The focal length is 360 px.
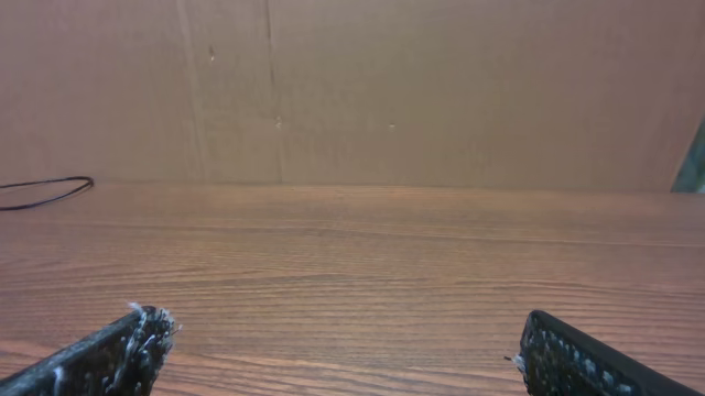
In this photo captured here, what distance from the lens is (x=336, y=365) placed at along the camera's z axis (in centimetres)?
30.0

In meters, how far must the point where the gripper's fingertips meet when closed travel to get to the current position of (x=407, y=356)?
0.242

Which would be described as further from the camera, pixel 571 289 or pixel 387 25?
pixel 387 25

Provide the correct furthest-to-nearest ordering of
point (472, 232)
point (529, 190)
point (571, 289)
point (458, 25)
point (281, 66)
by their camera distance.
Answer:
point (529, 190) > point (281, 66) > point (458, 25) > point (472, 232) > point (571, 289)

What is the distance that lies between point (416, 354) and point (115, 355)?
27.8 centimetres

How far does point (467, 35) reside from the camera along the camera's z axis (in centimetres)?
52.7

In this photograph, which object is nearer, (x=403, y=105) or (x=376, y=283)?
(x=376, y=283)

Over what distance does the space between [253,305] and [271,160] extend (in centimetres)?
32.7

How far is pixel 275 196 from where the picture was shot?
606 millimetres

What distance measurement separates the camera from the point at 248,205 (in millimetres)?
577

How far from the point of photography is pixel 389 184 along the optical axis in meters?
0.638

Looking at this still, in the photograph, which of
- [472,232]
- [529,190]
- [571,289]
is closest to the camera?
[571,289]

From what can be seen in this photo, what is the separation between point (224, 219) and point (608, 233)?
1.777ft

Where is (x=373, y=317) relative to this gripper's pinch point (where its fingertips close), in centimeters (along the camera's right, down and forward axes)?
(2.4, 8.4, 25.6)

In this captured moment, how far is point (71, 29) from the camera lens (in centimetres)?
57.3

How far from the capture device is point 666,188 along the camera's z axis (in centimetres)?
59.7

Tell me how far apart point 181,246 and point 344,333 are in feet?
0.863

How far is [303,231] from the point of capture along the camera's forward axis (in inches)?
19.63

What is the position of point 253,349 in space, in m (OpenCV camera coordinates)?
(-0.085, 0.136, 0.317)

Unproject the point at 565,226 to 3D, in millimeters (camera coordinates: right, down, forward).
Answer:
(304, 42, 499)

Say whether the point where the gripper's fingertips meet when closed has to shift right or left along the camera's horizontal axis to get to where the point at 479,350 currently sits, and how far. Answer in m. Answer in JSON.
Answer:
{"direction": "right", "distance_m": 0.115}

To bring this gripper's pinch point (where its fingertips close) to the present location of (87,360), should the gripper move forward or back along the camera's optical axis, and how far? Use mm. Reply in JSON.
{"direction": "back", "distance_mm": 27}

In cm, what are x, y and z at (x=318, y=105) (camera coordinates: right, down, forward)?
(-5.0, -15.1, 59.1)

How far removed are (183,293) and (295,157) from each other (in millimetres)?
314

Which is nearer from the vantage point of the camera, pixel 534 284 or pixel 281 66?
pixel 534 284

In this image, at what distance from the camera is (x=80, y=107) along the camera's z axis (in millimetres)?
629

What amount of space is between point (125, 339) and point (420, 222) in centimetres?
46.3
